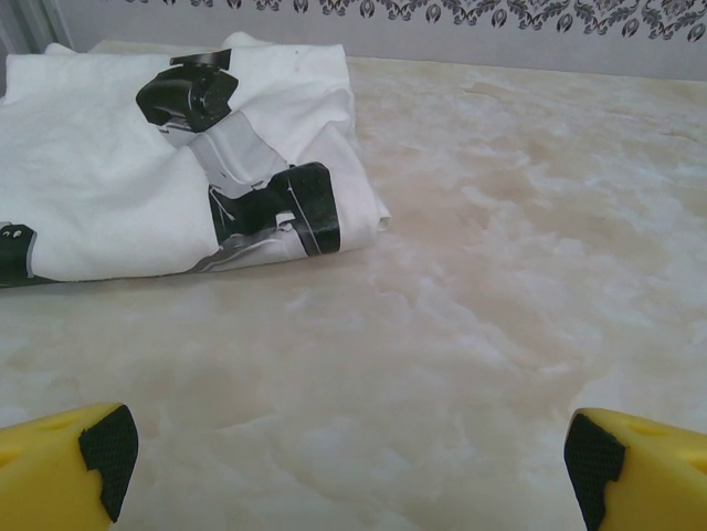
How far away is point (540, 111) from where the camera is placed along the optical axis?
0.36 m

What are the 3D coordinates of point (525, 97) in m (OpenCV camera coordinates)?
(0.154, -0.147, 0.372)

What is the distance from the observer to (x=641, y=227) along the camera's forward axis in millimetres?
257

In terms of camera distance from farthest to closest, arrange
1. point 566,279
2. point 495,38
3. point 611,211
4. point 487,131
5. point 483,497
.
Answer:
point 495,38 > point 487,131 > point 611,211 > point 566,279 > point 483,497

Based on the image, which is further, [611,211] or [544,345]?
[611,211]

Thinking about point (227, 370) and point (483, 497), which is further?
point (227, 370)

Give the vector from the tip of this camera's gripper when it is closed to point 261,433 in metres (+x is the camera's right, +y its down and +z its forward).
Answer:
(-0.032, 0.027, 0.068)

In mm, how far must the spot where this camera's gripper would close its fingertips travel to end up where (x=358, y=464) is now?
71

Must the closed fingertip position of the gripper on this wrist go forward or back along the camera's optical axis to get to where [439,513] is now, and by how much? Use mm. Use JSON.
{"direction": "forward", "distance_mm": 51}

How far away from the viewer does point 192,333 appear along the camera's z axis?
19.1 centimetres

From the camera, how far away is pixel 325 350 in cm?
18.8

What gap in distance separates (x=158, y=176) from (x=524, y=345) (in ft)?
0.63

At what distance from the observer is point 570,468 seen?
0.09m

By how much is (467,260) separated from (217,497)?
160 millimetres

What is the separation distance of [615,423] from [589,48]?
0.43 meters

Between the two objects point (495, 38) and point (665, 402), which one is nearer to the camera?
point (665, 402)

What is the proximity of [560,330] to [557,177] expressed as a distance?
0.13 meters

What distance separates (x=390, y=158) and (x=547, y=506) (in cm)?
21.8

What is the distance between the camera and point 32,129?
25.5 centimetres

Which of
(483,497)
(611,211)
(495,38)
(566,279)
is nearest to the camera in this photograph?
(483,497)

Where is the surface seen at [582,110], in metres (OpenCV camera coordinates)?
(0.199, -0.134, 0.362)

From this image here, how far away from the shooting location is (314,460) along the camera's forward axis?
156 mm

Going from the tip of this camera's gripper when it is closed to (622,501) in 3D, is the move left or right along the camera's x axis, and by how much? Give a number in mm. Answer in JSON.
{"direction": "right", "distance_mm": 48}

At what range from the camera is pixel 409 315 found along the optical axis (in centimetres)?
20.3

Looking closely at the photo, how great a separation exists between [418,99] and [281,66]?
11.8 cm

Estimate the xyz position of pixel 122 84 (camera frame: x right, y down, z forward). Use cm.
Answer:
(-14.6, -12.0, 28.1)

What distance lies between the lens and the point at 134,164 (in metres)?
0.24
